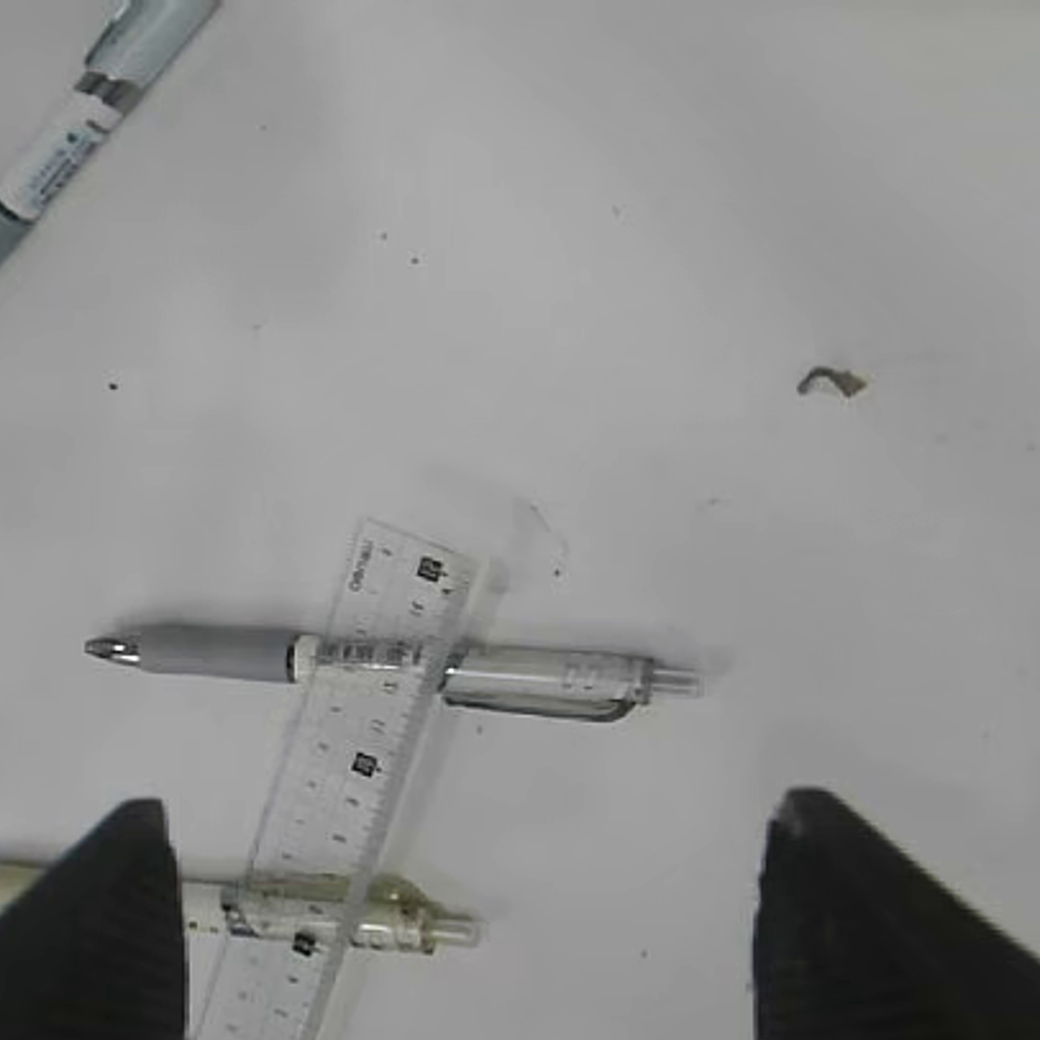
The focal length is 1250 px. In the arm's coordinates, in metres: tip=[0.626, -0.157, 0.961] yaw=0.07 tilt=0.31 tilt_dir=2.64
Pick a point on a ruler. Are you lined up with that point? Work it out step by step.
Ruler: at (403, 590)
Spot straight below the gripper: (645, 491)
Error right in the image ≈ -0.055 m
Error up in the image ≈ -0.026 m
Image right, in the arm's axes = (cos(yaw), sin(yaw)) = (cos(0.07), sin(0.07)) = (0.998, 0.070)
Image up, in the arm's axes = (-sin(yaw), cos(yaw)) = (-0.070, 0.998)
Move = error right · image right + error up · image up = -0.055 · (0.998, 0.070) + (-0.026) · (-0.070, 0.998) = (-0.053, -0.030) m
Target = tip + move = (0.626, -0.157) + (-0.053, -0.030) = (0.573, -0.187) m
Distance to move = √((-0.053)² + (-0.030)²) = 0.061 m
Lined up (within 0.02 m)? 0.061 ≥ 0.02, so no
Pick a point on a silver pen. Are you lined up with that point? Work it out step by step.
Silver pen: at (290, 910)
Spot straight below the gripper: (645, 491)
Error right in the image ≈ -0.082 m
Error up in the image ≈ -0.107 m
Image right, in the arm's axes = (cos(yaw), sin(yaw)) = (cos(0.07), sin(0.07)) = (0.998, 0.070)
Image up, in the arm's axes = (-sin(yaw), cos(yaw)) = (-0.070, 0.998)
Move = error right · image right + error up · image up = -0.082 · (0.998, 0.070) + (-0.107) · (-0.070, 0.998) = (-0.074, -0.113) m
Target = tip + move = (0.626, -0.157) + (-0.074, -0.113) = (0.552, -0.270) m
Distance to move = √((-0.074)² + (-0.113)²) = 0.135 m
Lined up (within 0.02 m)? 0.135 ≥ 0.02, so no
